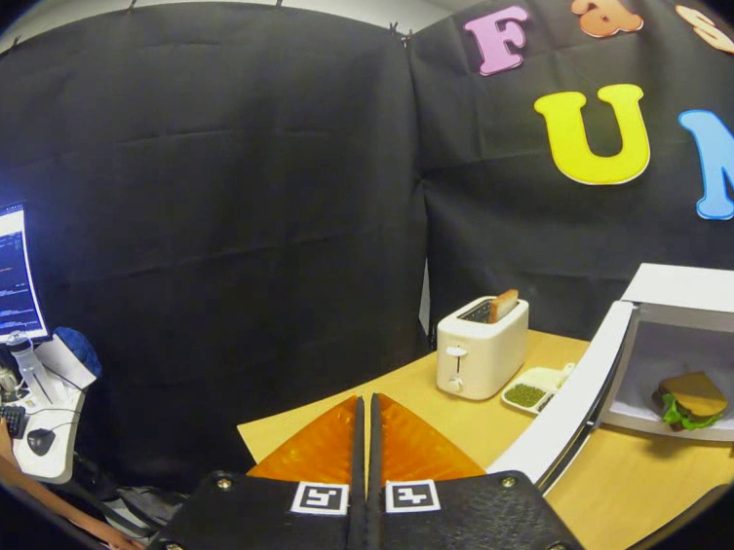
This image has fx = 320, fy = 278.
What's the camera's distance to the white two-slot toaster @ (482, 348)? ~19.4 inches.
How far is the white microwave door @ (565, 411) from the white two-slot toaster @ (482, 348)? ~13.6 inches.
Find the depth of the white microwave door @ (565, 411). ~6.2 inches.
Please compute the straight-line distance between the point at (482, 429) and the point at (429, 216). ~34.4 inches.
